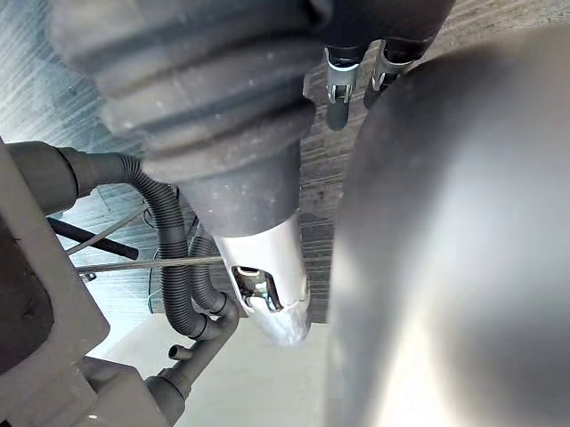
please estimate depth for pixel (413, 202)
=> Pixel (413, 202) has a depth from the camera of 55 millimeters.
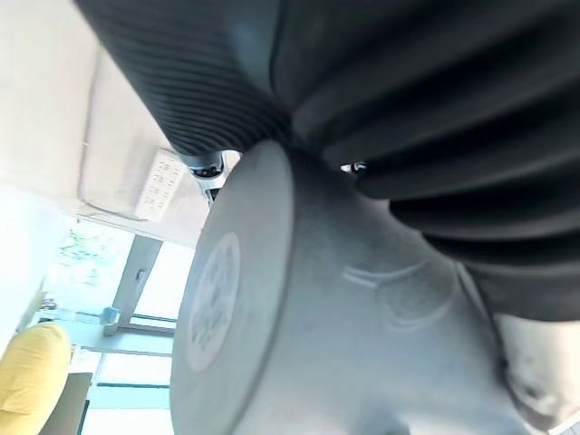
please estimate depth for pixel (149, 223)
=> Pixel (149, 223) has a depth from the camera of 765 millimeters.
